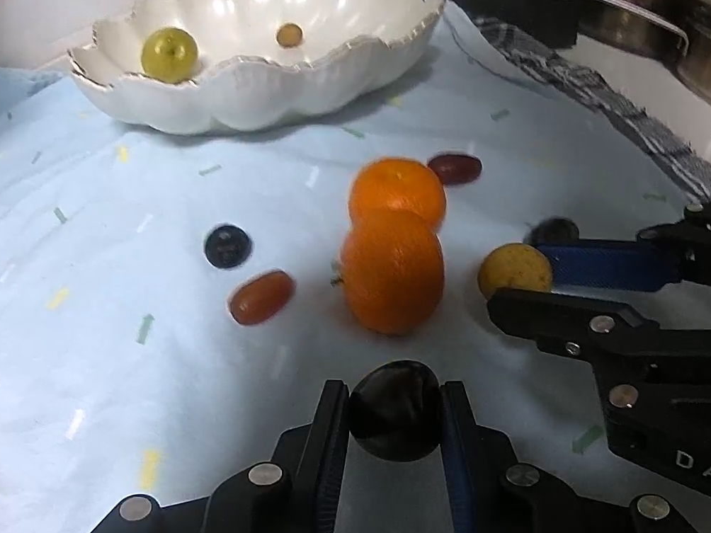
What's the grasp width for the small dark blue fruit near column 226, row 247 in cm? Tell me briefly.
2.1 cm wide.
Let me check the distance from the white scalloped bowl near column 364, row 23 to the green apple near column 171, row 49. (in cm) Tell me briefly.
Roughly 16.6 cm.
In this image, which is closer: the green apple or the small dark blue fruit near column 226, row 247? Answer in a sentence.
The small dark blue fruit is closer.
